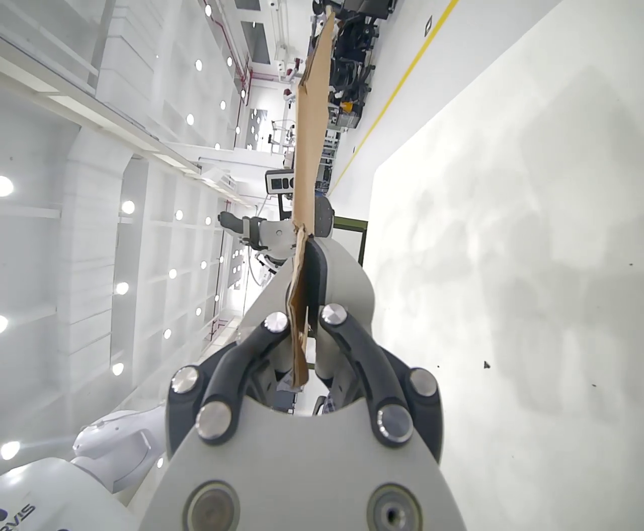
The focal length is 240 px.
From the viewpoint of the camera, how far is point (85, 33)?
2575 millimetres

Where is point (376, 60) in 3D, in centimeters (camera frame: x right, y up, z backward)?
(53.4, 182.5, -212.2)

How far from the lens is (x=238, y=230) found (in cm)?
30.9

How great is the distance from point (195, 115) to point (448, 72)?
5216 mm

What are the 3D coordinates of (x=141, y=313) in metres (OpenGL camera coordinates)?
(-3.226, -1.042, -4.198)

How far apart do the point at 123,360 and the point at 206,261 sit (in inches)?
110.57

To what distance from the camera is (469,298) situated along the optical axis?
0.264m

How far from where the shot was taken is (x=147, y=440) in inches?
16.82

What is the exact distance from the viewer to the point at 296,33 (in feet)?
12.298

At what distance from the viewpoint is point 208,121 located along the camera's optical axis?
16.384 ft

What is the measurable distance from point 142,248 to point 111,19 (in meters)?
3.395

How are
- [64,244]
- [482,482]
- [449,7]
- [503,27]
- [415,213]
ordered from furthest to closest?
[64,244] → [449,7] → [503,27] → [415,213] → [482,482]

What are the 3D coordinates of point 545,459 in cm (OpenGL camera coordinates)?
(16.7, -15.0, -15.3)

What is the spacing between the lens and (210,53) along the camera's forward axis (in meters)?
4.466

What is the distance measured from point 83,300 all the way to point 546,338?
190.52 inches

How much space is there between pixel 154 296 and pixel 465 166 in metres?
5.459

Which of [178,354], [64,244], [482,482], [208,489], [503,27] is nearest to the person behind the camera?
[208,489]

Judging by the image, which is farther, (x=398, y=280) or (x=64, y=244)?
(x=64, y=244)

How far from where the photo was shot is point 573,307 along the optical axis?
0.154m

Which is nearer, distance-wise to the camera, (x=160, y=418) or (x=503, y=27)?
(x=160, y=418)

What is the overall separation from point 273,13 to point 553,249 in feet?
16.949

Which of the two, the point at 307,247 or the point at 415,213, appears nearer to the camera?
the point at 307,247

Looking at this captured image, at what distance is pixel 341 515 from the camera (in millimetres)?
42
